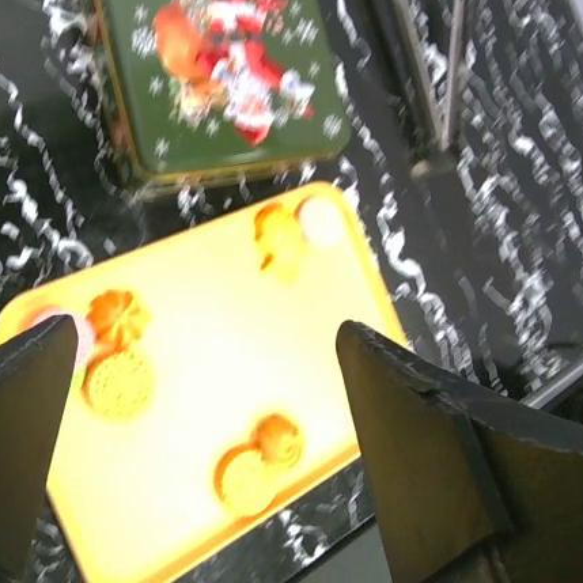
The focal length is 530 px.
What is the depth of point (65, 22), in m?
0.396
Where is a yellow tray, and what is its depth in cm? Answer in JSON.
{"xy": [237, 344], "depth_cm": 41.3}
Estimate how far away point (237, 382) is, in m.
0.409
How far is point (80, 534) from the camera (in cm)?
35.1
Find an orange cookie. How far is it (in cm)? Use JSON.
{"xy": [243, 477], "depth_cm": 39.0}
